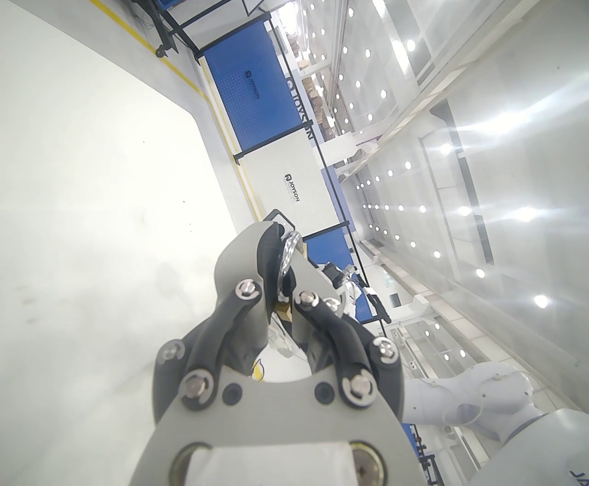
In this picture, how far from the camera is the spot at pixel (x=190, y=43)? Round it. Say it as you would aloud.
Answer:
two hundred sixty-seven centimetres
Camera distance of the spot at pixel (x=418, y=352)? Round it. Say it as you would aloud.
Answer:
five hundred thirteen centimetres
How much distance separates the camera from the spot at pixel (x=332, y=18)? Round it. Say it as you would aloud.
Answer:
four hundred fifty centimetres
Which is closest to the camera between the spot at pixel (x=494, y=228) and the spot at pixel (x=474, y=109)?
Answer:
the spot at pixel (x=474, y=109)
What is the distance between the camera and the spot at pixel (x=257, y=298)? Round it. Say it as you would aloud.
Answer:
nine centimetres
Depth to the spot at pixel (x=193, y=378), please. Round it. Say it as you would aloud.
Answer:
six centimetres
